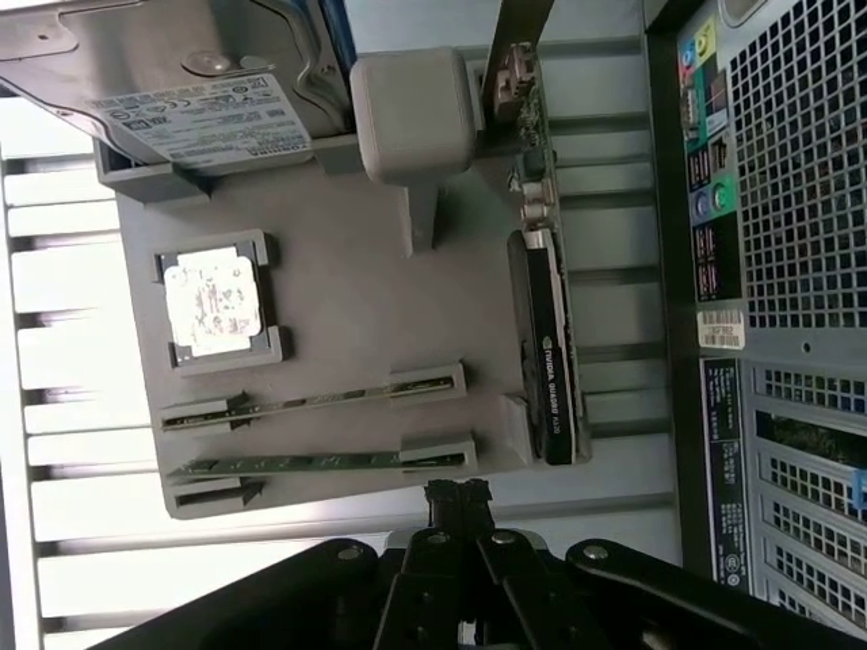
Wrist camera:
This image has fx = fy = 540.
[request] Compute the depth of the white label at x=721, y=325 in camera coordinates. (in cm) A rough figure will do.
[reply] ~24 cm.
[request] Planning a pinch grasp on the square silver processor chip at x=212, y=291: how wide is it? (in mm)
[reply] ~45 mm.
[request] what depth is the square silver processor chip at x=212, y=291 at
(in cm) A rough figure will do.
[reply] ~25 cm.
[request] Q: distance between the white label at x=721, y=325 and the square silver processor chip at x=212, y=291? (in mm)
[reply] ~236 mm.
